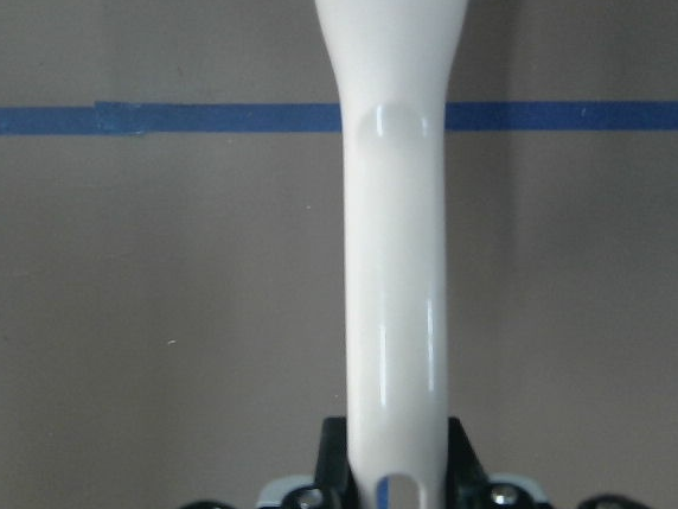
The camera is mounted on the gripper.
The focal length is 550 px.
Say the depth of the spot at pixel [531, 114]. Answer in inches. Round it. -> 8 in.
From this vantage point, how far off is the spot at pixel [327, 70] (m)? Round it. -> 0.19 m.
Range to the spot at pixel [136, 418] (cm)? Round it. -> 24 cm.
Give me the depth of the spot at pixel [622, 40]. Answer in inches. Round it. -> 7 in.
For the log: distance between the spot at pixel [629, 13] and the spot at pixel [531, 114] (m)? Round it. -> 0.04 m.
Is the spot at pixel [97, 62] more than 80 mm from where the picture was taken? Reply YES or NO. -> YES.
